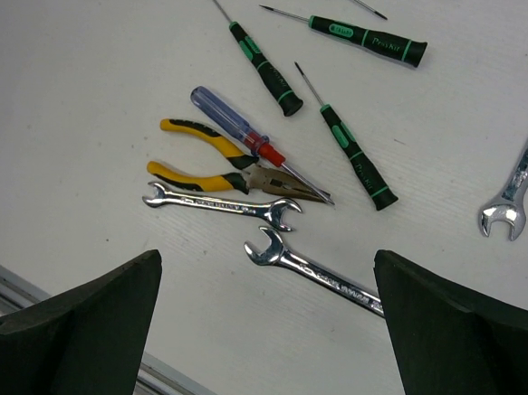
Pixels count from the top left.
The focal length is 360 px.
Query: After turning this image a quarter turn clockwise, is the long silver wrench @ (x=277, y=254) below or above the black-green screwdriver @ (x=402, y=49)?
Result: above
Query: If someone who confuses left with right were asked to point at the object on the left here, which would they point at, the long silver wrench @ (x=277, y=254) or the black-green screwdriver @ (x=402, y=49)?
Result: the black-green screwdriver
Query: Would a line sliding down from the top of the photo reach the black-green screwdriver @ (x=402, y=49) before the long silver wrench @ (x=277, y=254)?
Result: yes
